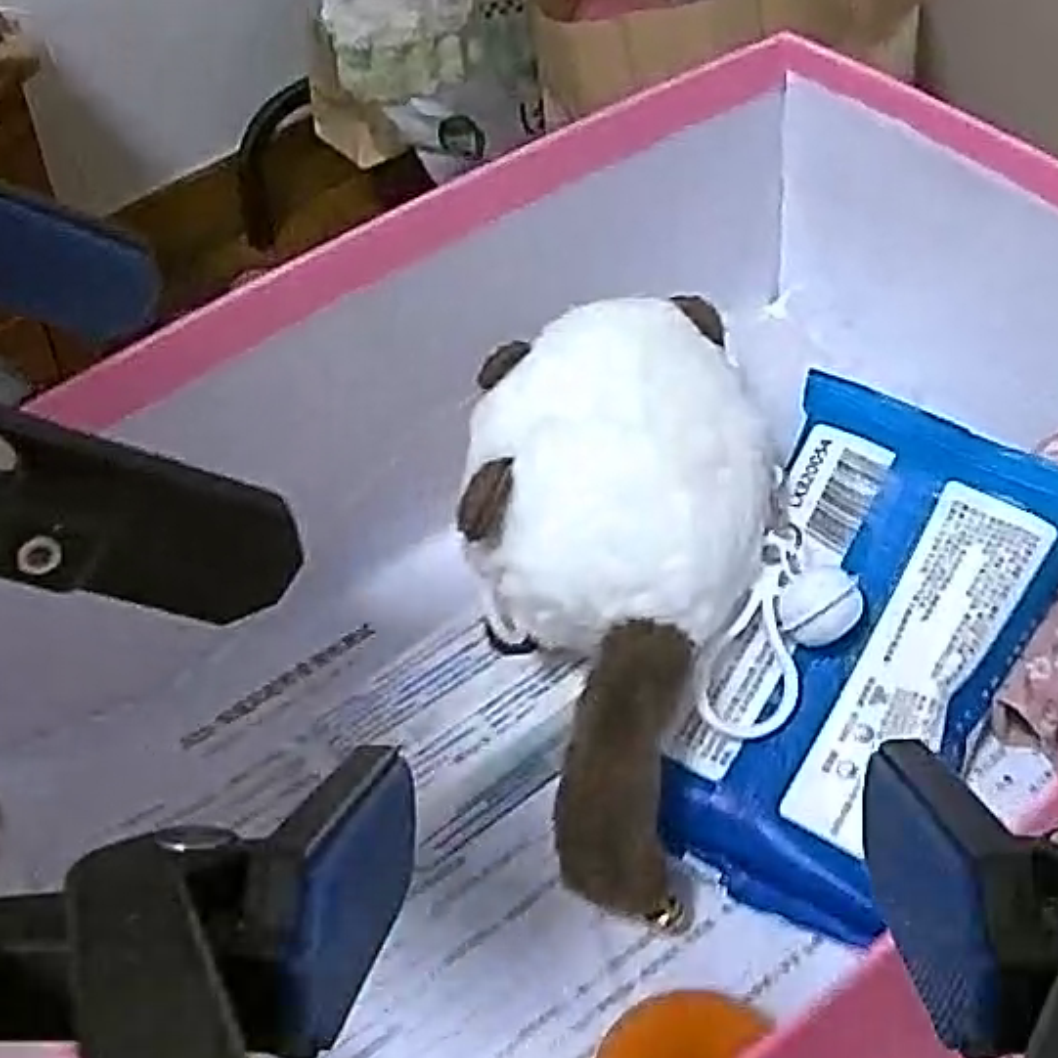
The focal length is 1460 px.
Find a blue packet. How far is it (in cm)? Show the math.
Pixel: (951, 530)
Opposite edges: (781, 915), (970, 432)
Size in pixels = sqrt((970 - 781)**2 + (915 - 432)**2) = 519 px
Physical size ~ 12.4 cm
Distance from the camera = focal length * physical size / size in pixels = 1460 * 12.4 / 519 = 34.9 cm
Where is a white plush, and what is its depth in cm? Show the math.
Pixel: (626, 425)
Opposite edges: (619, 300), (619, 622)
Size in pixels = 622 - 300 = 322 px
Physical size ~ 7.4 cm
Distance from the camera = focal length * physical size / size in pixels = 1460 * 7.4 / 322 = 33.6 cm
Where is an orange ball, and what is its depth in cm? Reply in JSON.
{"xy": [669, 1043], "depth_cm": 26.6}
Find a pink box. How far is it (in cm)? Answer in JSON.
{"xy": [865, 231], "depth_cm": 40.8}
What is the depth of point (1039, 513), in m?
0.341
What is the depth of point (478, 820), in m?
0.336
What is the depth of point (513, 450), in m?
0.320
